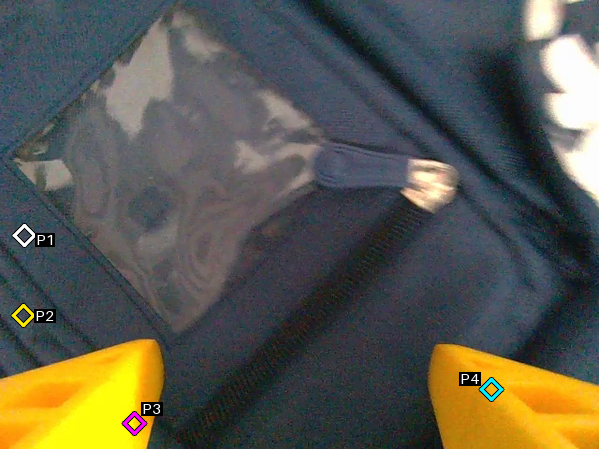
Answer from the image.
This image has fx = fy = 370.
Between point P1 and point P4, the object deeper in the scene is point P1.
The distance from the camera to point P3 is 80 millimetres.
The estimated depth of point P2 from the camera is 163 millimetres.
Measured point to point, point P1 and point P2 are 37 millimetres apart.
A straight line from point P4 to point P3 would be 74 millimetres long.
